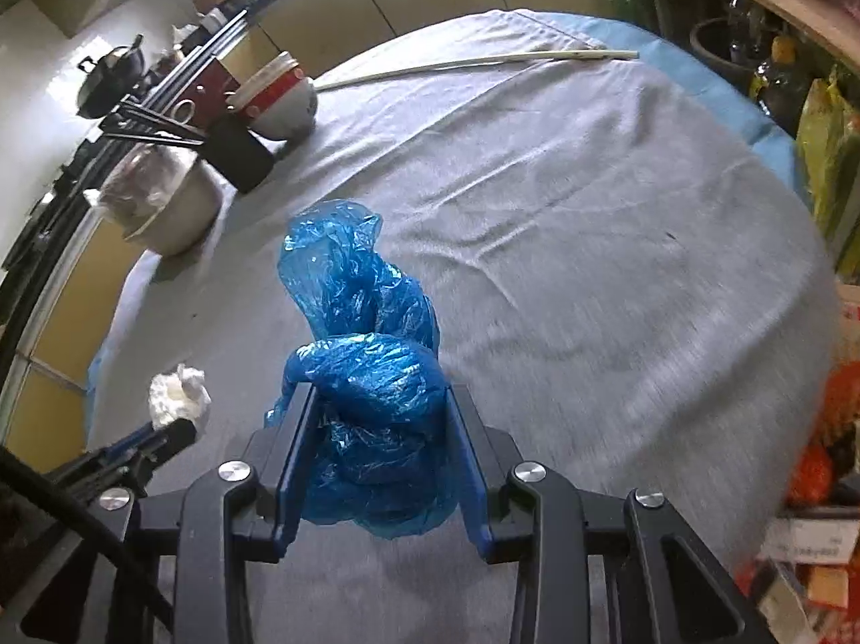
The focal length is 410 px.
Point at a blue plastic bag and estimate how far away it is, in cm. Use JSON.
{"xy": [378, 473], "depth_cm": 11.4}
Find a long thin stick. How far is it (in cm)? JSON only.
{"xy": [530, 54], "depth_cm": 37.4}
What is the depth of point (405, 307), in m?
0.156
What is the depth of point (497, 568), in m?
0.161
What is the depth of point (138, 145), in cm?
49.6
